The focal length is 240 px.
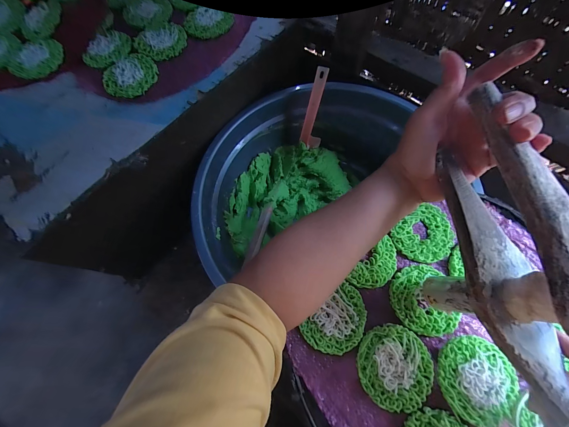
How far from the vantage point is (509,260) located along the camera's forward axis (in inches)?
8.17

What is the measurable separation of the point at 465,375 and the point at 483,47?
0.539m

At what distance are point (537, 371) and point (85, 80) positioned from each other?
0.610m

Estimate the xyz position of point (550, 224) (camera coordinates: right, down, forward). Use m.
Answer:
(0.173, 0.007, 0.158)

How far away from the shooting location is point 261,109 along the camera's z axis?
42.2 cm

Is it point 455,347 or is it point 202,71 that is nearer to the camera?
point 455,347

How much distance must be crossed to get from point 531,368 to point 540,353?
0.054 ft

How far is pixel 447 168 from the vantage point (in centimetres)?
21.5

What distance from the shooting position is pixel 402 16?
490 mm

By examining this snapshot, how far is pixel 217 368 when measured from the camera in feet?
0.487

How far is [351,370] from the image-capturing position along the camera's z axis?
26.8cm

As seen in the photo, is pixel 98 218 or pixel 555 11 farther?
pixel 555 11

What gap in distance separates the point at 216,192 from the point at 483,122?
343mm

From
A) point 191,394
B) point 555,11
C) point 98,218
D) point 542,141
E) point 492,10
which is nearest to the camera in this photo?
point 191,394

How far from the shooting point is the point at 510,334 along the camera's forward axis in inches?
7.54

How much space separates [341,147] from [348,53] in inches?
6.66

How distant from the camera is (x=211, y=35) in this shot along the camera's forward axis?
0.384 metres

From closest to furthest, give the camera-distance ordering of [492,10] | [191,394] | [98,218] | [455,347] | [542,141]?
[191,394] → [542,141] → [455,347] → [98,218] → [492,10]

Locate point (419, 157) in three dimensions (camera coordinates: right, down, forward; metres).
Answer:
(0.120, -0.050, 0.216)

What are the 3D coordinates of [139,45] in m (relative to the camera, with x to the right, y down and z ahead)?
(-0.220, -0.255, 0.371)

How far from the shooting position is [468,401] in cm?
25.0

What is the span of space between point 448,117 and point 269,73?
0.299m
